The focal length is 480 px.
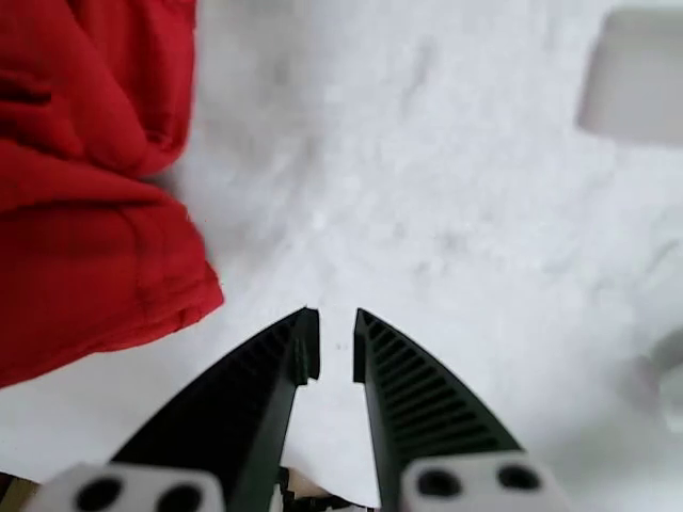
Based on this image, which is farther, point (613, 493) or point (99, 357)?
point (613, 493)

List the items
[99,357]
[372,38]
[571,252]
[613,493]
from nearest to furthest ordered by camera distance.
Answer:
1. [372,38]
2. [571,252]
3. [99,357]
4. [613,493]

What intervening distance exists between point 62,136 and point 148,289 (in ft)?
0.136

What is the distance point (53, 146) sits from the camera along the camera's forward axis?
0.282 feet

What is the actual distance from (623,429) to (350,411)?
0.125 m

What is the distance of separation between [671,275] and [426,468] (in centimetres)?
12.8

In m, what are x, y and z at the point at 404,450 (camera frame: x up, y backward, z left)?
(-0.033, -0.083, -0.011)

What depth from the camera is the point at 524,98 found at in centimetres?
12.0

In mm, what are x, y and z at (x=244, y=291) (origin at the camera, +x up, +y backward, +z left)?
(-12, -165, 33)

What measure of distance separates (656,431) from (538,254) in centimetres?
13.5

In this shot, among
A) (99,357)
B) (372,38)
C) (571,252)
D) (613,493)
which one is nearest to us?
(372,38)

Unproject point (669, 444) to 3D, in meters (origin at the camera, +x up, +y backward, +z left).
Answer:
(-0.090, -0.229, -0.157)

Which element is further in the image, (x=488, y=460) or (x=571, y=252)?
(x=571, y=252)

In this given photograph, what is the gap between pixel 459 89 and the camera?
118 millimetres

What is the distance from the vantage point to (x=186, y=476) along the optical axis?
0.242 ft

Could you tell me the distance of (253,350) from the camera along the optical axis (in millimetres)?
112

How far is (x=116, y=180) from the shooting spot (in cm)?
10.0

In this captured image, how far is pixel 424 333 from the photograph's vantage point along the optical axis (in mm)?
178

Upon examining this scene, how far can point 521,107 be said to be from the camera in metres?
0.121

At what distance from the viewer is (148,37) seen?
0.318 ft

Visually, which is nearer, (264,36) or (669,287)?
(264,36)

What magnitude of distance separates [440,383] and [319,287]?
0.231 feet
